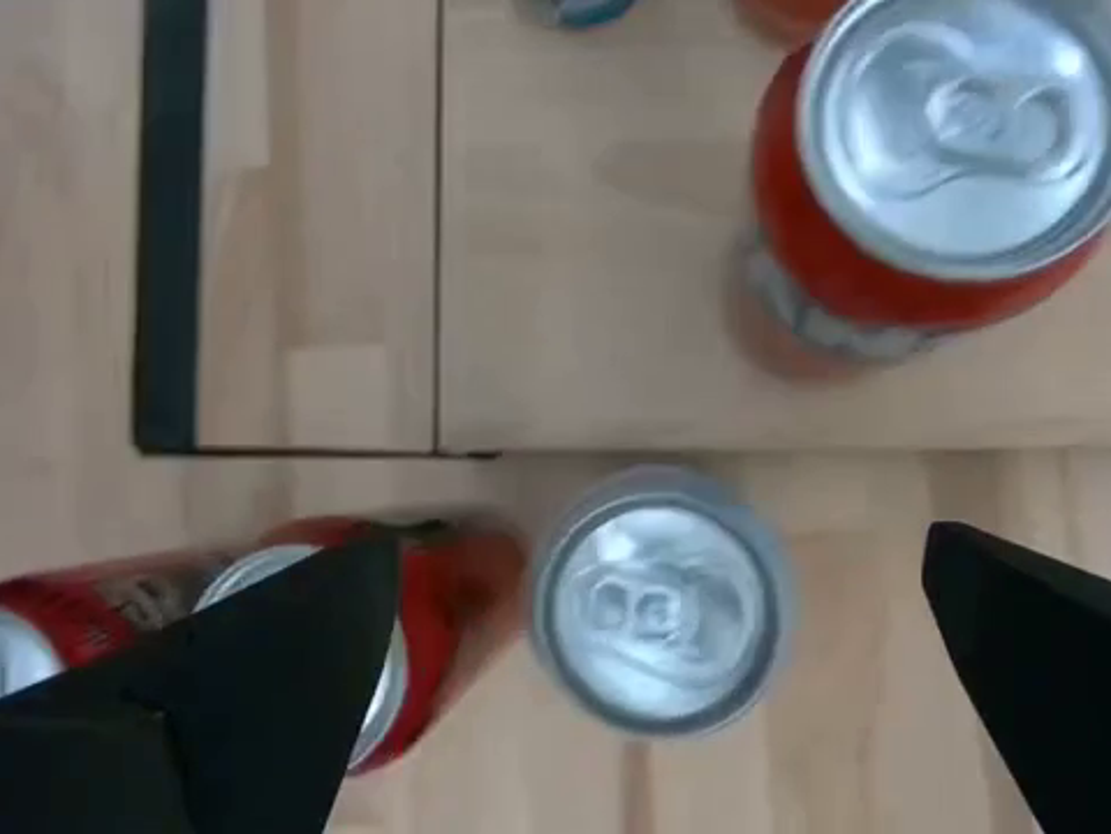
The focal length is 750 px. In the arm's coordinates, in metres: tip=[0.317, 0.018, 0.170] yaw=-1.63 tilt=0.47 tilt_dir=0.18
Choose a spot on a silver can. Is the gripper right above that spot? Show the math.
Silver can: at (660, 596)
Spot straight below the gripper: (679, 530)
Gap right in the image ≈ -0.004 m
Gap up in the image ≈ -0.014 m
Image right, in the arm's axes = (cos(yaw), sin(yaw)) = (cos(-1.63), sin(-1.63)) = (-0.059, -0.998)
Image up, in the arm's axes = (-sin(yaw), cos(yaw)) = (0.998, -0.059)
Move = gap right * image right + gap up * image up = -0.004 * (-0.059, -0.998) + (-0.014) * (0.998, -0.059) = (-0.014, 0.005) m
Target = tip + move = (0.317, 0.018) + (-0.014, 0.005) = (0.303, 0.023) m
Distance to move = sqrt((-0.014)^2 + 0.005^2) = 0.015 m
Lined up (within 0.02 m)? 0.015 < 0.02, so yes
